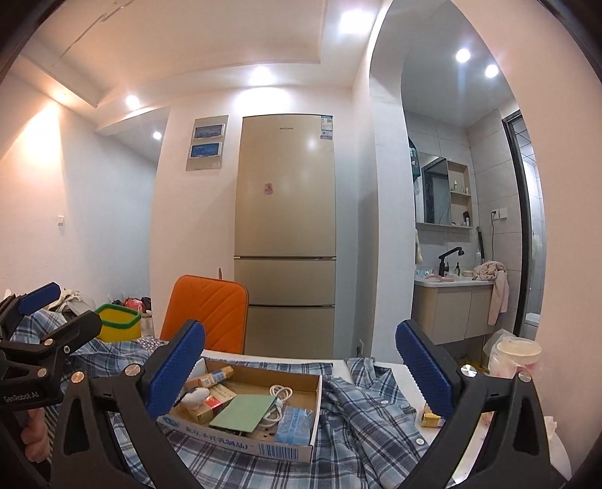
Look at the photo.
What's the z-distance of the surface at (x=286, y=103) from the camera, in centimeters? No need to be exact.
Roughly 166 centimeters from the viewpoint.

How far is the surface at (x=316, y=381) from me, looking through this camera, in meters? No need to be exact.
Roughly 0.38 meters from the viewpoint.

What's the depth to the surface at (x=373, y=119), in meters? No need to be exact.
1.24 meters, roughly.

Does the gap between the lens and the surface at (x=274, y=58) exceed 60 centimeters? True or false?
true

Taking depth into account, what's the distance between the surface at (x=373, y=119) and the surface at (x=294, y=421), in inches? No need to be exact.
It comes to 60 inches.

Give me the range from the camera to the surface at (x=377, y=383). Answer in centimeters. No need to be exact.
It's about 38 centimeters away.

